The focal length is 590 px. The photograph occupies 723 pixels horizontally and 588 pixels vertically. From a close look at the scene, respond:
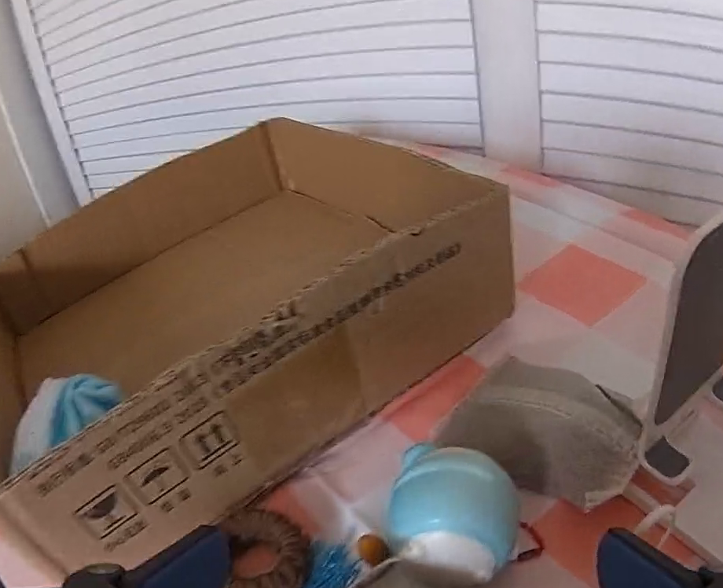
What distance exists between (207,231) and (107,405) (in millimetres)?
215

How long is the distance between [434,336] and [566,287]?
9.9 centimetres

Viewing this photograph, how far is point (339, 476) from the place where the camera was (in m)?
0.241

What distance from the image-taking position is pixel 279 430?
0.753ft

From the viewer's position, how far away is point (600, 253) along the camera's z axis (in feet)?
1.105

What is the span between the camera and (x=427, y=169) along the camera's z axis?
0.996 feet

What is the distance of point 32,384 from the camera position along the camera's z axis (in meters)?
0.322

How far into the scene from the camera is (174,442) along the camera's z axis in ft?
0.656

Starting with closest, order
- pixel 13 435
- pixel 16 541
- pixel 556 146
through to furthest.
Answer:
1. pixel 16 541
2. pixel 13 435
3. pixel 556 146

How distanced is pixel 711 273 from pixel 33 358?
1.244 feet

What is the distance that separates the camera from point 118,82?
0.733 meters

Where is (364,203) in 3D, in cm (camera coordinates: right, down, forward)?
(0.1, -5.9, 38.3)

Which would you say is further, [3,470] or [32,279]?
[32,279]

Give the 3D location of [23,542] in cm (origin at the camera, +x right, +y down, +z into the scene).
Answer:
(-12.4, 8.2, 17.1)

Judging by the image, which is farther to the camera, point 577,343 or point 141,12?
point 141,12

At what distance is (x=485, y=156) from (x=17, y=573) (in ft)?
1.509

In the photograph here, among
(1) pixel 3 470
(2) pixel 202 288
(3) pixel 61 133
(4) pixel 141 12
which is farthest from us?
(3) pixel 61 133

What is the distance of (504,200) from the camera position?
0.257 m

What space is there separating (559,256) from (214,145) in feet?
0.856

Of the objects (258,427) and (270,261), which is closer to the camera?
(258,427)

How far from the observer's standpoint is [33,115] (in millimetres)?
839

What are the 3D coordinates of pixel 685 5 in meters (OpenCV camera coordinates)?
(0.221, -0.220, 0.338)

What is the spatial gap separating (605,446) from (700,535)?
52 millimetres
